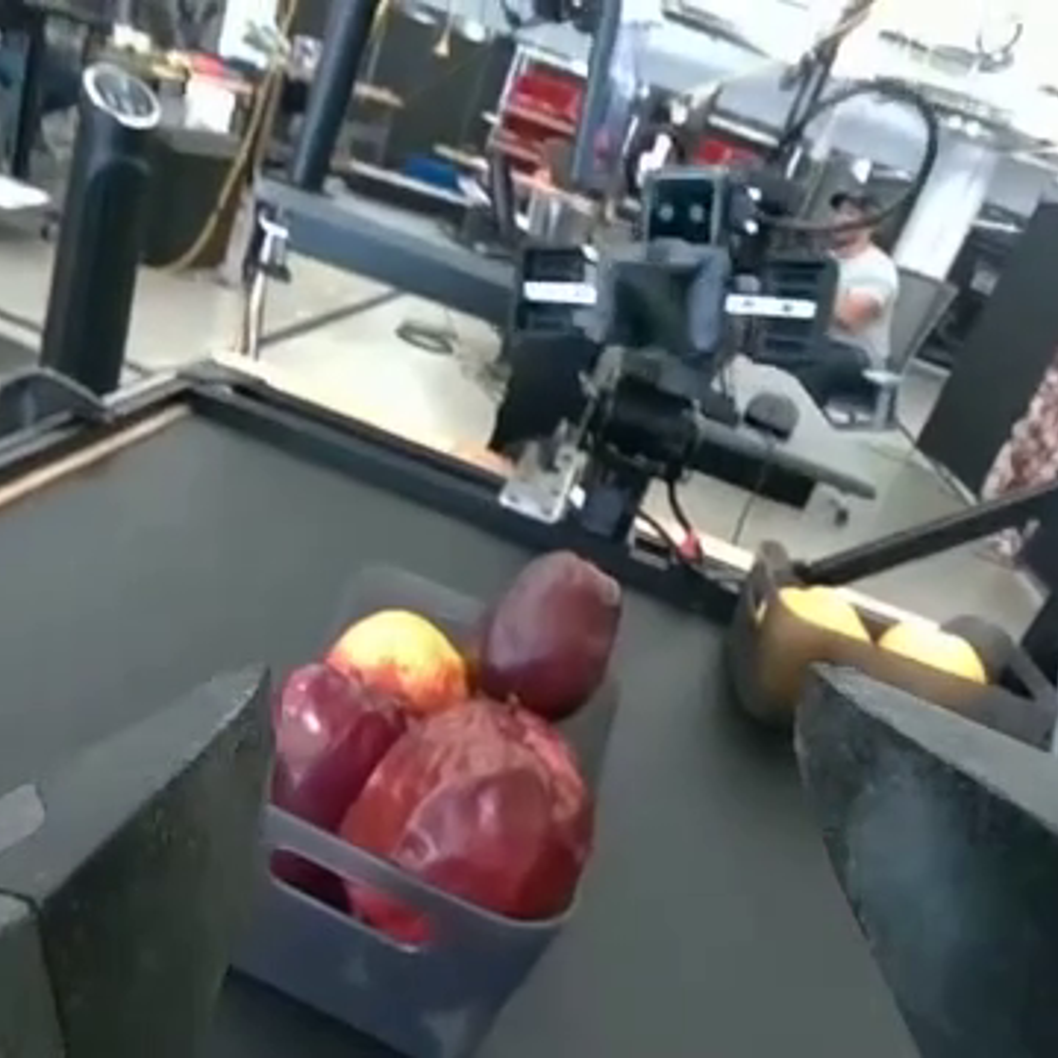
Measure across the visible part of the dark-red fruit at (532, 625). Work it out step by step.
Real size: about 5.4 cm
Edge pixels: (492, 611), (608, 653)
Size in pixels = sqrt((608 - 492)^2 + (653 - 611)^2) = 123 px
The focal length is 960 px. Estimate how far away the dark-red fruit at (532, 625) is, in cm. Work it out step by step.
Depth = focal length * real size / size in pixels = 960 * 5.4 / 123 = 42.1 cm
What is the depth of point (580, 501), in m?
0.797
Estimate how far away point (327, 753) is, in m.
0.338
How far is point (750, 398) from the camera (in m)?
1.242
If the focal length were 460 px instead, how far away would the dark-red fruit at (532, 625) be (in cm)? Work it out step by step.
Depth = focal length * real size / size in pixels = 460 * 5.4 / 123 = 20.2 cm
